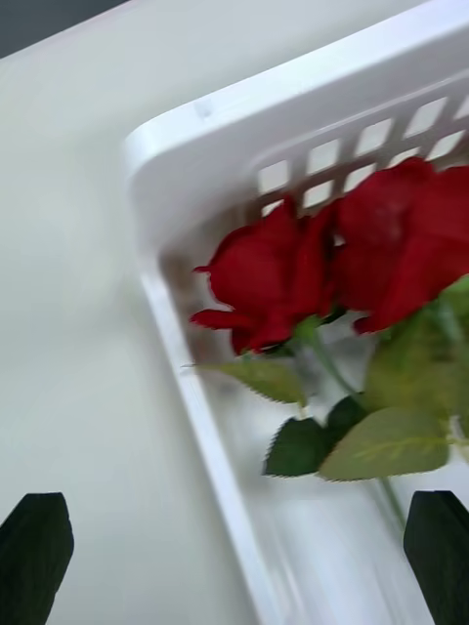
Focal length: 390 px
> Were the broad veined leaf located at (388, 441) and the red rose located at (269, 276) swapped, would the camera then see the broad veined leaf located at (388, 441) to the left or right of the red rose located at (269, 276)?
left
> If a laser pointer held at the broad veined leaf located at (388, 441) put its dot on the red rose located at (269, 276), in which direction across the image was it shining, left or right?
left
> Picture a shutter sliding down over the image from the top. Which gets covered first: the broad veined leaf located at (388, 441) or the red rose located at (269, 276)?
the red rose
